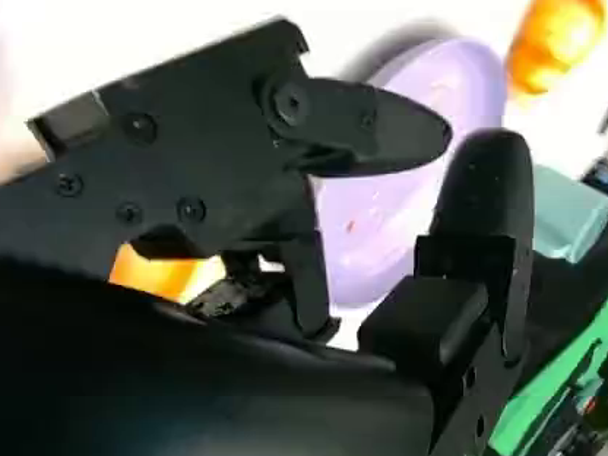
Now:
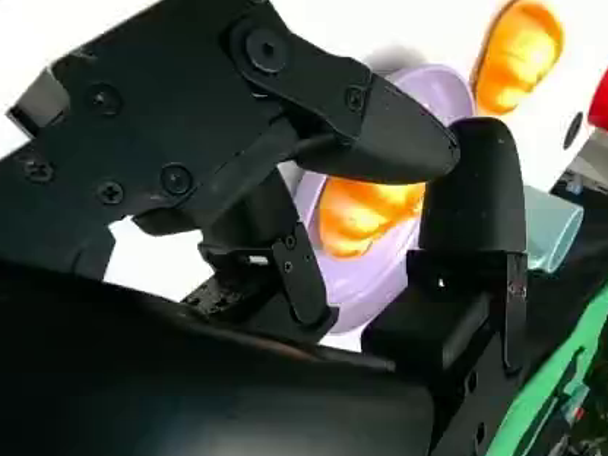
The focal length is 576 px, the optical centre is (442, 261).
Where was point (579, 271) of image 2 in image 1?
[603, 263]
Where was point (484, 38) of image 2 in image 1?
[524, 13]
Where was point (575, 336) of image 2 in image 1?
[592, 329]
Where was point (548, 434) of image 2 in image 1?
[558, 423]
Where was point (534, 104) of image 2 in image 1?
[569, 86]
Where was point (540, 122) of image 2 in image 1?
[575, 104]
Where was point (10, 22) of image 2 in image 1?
out of view
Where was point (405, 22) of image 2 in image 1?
out of view
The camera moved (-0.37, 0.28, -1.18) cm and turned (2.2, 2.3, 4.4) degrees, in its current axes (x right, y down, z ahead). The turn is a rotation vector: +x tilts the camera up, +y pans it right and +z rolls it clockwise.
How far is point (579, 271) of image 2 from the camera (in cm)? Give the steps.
Same point in image 1: (603, 263)
Lens distortion: small
Without the rotation = (603, 263) rotated by (-2.2, -2.3, -4.4) degrees = (579, 274)
Disparity in y = 274 - 271 = 3 px, too small to triangulate
Depth by eye ~ 109.9 cm
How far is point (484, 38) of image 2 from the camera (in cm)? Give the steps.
Same point in image 1: (524, 13)
Lens distortion: small
Without the rotation = (524, 13) rotated by (-2.2, -2.3, -4.4) degrees = (481, 35)
Disparity in x = 481 - 484 = -3 px, too small to triangulate
Depth by eye ~ 43.9 cm
